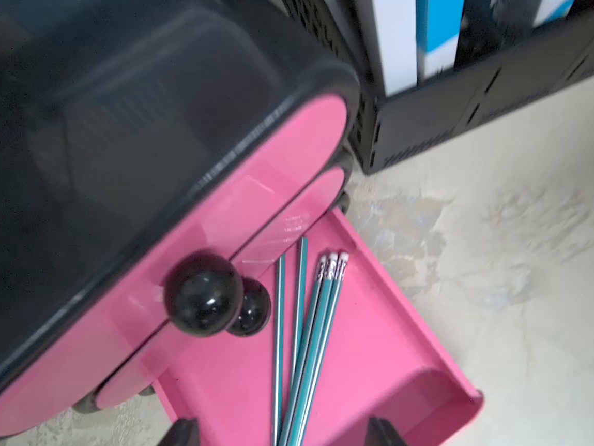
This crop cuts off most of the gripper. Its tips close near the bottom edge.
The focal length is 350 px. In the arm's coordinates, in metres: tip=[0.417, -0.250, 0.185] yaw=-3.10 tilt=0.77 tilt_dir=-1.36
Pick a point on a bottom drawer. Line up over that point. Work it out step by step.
Bottom drawer: at (391, 374)
Spot straight below the gripper: (326, 382)
Gap right in the picture: about 0.047 m
Gap up in the picture: about 0.005 m
Picture right, in the arm's axes = (cos(yaw), sin(yaw)) = (cos(-3.10), sin(-3.10)) = (-0.999, -0.042)
Picture up, in the arm's axes = (-sin(yaw), cos(yaw)) = (0.042, -0.999)
Move = gap right * picture right + gap up * picture up = 0.047 * (-0.999, -0.042) + 0.005 * (0.042, -0.999) = (-0.047, -0.007) m
Target = tip + move = (0.417, -0.250) + (-0.047, -0.007) = (0.370, -0.257) m
Length of the move = sqrt((-0.047)^2 + (-0.007)^2) = 0.048 m
Lined up before moving (within 0.02 m)? 0.048 >= 0.02, so no
